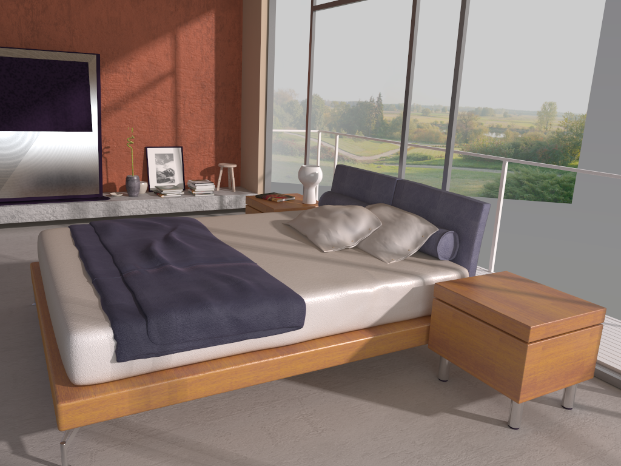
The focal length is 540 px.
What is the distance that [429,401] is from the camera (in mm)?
2809

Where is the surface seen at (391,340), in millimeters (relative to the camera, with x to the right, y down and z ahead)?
(437, 578, 2903)

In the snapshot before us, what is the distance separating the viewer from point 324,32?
22.5 m

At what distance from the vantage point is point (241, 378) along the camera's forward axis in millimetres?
2489

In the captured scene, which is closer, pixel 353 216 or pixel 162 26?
pixel 353 216

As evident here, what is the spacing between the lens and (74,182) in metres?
5.89

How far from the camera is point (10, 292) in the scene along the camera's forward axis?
4.01 metres

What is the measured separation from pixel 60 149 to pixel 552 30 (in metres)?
20.6

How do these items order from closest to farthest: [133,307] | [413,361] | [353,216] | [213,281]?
[133,307], [213,281], [413,361], [353,216]

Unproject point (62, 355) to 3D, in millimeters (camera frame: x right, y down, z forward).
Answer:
(-1033, 509, 2242)

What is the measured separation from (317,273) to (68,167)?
4.03 m

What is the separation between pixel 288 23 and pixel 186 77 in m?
17.4

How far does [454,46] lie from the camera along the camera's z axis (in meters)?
21.7

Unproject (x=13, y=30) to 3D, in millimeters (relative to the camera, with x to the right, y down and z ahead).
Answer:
(-3141, -2146, 5690)

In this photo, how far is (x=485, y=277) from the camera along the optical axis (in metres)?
3.05

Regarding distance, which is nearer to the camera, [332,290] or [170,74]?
[332,290]

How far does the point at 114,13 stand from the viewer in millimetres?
6121

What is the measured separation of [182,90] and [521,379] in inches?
217

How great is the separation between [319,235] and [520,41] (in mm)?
20921

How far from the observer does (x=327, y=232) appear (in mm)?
3529

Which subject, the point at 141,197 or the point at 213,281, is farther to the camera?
the point at 141,197

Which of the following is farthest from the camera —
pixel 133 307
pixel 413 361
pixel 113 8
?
pixel 113 8

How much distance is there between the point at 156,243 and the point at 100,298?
0.76 m
